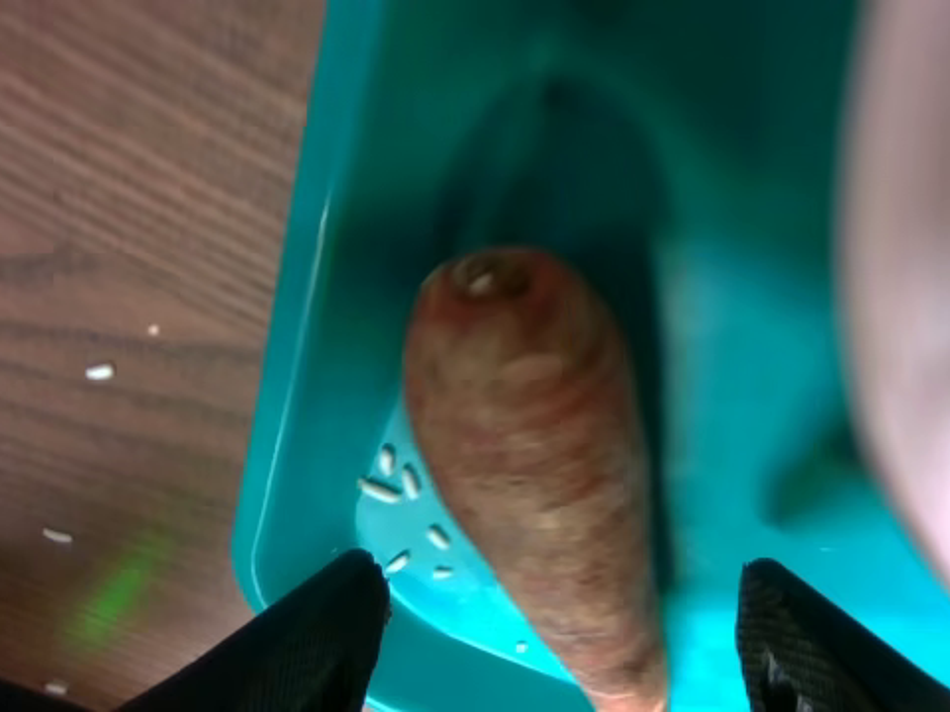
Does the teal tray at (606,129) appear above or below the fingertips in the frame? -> above
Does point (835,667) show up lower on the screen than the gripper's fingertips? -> yes
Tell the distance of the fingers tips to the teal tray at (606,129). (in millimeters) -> 64 millimeters
